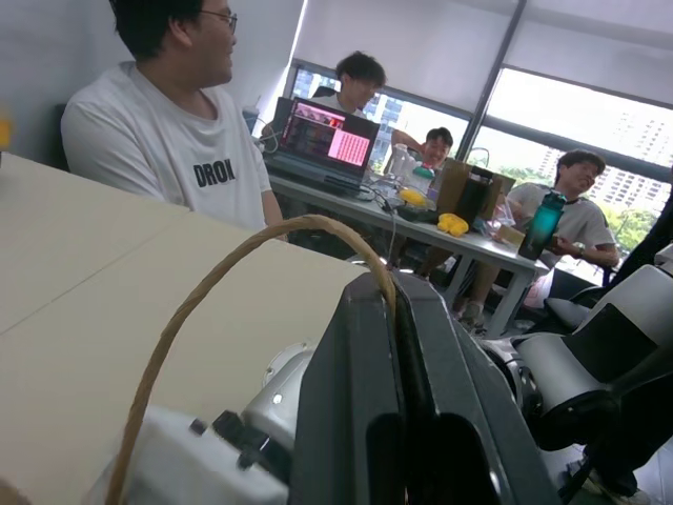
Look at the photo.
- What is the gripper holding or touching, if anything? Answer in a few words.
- A tan cord or strap
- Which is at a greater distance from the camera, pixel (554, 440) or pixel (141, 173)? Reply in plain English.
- Between pixel (554, 440) and pixel (141, 173), the one lying at greater depth is pixel (141, 173).
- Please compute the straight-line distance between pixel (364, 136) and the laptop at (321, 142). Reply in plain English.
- In the real scene, pixel (364, 136) and the laptop at (321, 142) are separated by 0.145 m, point to point.
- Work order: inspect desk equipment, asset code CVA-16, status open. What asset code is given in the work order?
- The asset code is CVA-16.
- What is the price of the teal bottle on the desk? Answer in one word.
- Unknown
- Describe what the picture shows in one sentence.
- A dark gripper with a curved tan cord is in front of a pale table, while several people sit around desks in a room with large windows.
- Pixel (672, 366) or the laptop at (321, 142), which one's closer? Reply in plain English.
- Looking at the laptop at (321, 142) and pixel (672, 366), the camera sits closer to pixel (672, 366).
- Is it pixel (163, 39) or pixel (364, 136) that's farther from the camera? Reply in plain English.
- Of the two, pixel (163, 39) and pixel (364, 136), the farther is pixel (364, 136).
